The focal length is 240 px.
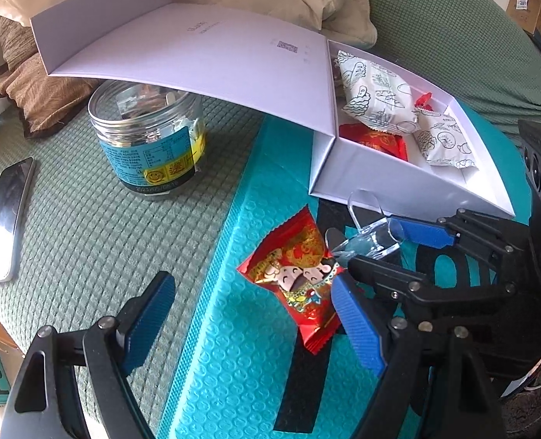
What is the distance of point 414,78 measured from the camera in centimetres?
25.5

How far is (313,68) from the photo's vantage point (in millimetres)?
168

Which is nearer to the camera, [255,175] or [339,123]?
[255,175]

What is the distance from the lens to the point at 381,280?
124mm

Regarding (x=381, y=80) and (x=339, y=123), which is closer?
(x=381, y=80)

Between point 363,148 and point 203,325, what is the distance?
0.14 m

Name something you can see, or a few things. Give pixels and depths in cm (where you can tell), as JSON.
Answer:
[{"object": "phone", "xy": [9, 215]}, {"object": "clear plastic jar", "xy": [149, 134]}, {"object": "teal bubble mailer", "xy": [238, 366], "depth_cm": 11.9}, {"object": "red snack packet", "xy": [295, 273], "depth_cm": 12.7}]

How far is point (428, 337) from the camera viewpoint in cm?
6.9

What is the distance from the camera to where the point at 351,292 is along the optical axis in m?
0.10

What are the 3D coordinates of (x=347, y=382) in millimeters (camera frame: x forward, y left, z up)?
(122, -51, -106)

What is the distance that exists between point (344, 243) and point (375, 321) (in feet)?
0.29

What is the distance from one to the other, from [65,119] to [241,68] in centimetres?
24.1

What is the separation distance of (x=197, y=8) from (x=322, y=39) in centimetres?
15.8

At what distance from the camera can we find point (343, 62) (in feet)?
0.68

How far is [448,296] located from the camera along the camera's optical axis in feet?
0.30

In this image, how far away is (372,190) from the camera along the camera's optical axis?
0.17m

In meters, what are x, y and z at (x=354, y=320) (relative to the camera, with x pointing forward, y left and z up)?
(0.089, -0.035, -0.042)

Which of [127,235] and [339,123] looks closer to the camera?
[127,235]
